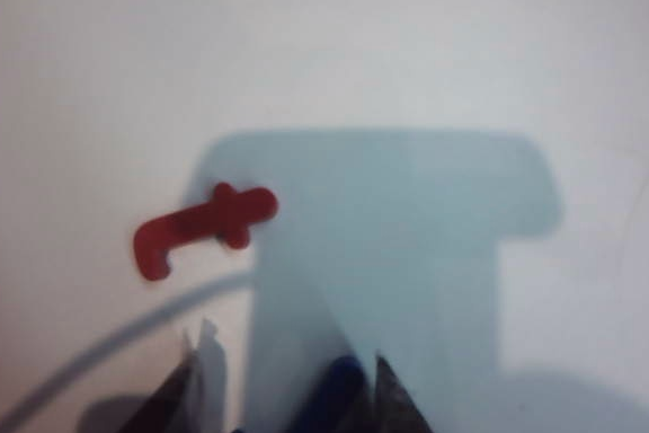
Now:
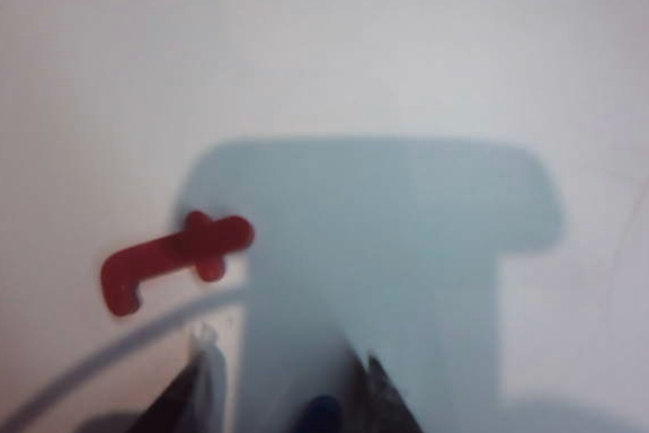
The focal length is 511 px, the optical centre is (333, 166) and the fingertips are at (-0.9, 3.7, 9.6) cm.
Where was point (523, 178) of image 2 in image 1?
[523, 168]
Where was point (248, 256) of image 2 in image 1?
[264, 236]
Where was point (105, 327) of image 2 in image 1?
[137, 292]
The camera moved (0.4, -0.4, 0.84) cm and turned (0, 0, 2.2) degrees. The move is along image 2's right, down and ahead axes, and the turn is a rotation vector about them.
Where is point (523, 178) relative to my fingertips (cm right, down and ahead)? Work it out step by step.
Same point in image 1: (523, 168)
Lens distortion: small
With the camera's turn undone = (523, 168) rotated by (0, 0, -2.2) degrees = (523, 161)
Disparity in y = 161 − 178 = -17 px
Pixels from centre = 161 − 166 = -5 px
Depth = (focal length × move down − pixels from centre × move ahead) ÷ disparity = (511 × (-0.4) − (-5) × 0.84) ÷ (-17) = (-204.4 − (-4.2)) ÷ (-17) = -200.2 ÷ (-17) = 11.8 cm
Right of the camera = (x − centre x) × depth ÷ focal length = (523 − 333) × 11.8 ÷ 511 = 4.4 cm
Down from the camera = (y − centre y) × depth ÷ focal length = (178 − 166) × 11.8 ÷ 511 = 0.3 cm
Offset = (right, down, depth) − fingertips = (4.4, 0.3, 11.8) − (-0.9, 3.7, 9.6) = (5.3, -3.4, 2.2) cm
Between the fingers? no
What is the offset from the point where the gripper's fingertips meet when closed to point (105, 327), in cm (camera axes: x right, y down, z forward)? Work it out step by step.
Same point in image 1: (137, 292)
Lens distortion: small
With the camera's turn undone = (137, 292) rotated by (0, 0, -2.2) degrees = (142, 299)
Disparity in x = 142 − 105 = 37 px
Pixels from centre = 142 − 333 = -191 px
Depth = (focal length × move right − pixels from centre × move ahead) ÷ disparity = (511 × 0.4 − (-191) × 0.84) ÷ 37 = (204.4 − (-160.44)) ÷ 37 = 364.84 ÷ 37 = 9.9 cm
Right of the camera = (x − centre x) × depth ÷ focal length = (105 − 333) × 9.9 ÷ 511 = -4.4 cm
Down from the camera = (y − centre y) × depth ÷ focal length = (327 − 166) × 9.9 ÷ 511 = 3.1 cm
Offset = (right, down, depth) − fingertips = (-4.4, 3.1, 9.9) − (-0.9, 3.7, 9.6) = (-3.5, -0.6, 0.3) cm
Between the fingers? maybe
